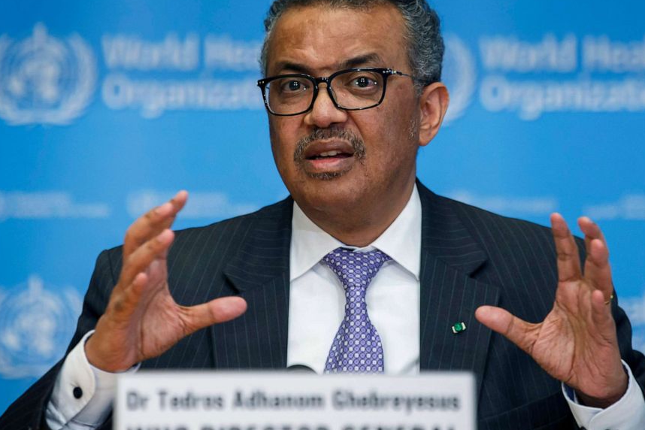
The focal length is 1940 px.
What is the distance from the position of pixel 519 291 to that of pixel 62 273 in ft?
9.26

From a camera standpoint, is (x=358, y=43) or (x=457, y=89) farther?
(x=457, y=89)

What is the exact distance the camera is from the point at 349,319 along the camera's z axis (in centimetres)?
471

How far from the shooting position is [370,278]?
4.93 metres

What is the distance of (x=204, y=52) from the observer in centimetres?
732

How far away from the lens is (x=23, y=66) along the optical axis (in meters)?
7.29

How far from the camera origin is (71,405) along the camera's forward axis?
402 cm

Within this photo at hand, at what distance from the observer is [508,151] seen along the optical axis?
287 inches

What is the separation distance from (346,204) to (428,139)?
74cm

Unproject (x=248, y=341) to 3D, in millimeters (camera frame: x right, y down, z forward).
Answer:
(-178, 304, 4664)

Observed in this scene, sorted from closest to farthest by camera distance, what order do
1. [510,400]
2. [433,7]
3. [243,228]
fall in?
[510,400] < [243,228] < [433,7]

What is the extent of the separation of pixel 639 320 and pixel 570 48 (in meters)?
1.04

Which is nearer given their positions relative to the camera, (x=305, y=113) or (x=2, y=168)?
(x=305, y=113)

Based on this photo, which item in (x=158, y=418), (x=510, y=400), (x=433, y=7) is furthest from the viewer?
(x=433, y=7)

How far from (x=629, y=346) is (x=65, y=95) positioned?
126 inches

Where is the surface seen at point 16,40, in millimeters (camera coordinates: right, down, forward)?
(-1155, -658, 7340)

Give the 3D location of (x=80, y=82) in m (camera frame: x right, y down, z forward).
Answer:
(-0.91, -0.50, 7.30)

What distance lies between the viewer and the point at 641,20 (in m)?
7.21

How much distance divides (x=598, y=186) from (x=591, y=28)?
59 centimetres

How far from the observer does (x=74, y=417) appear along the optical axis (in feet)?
13.2

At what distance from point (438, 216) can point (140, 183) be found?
2251 mm

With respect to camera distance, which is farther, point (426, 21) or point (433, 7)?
point (433, 7)

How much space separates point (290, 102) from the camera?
4.93 meters
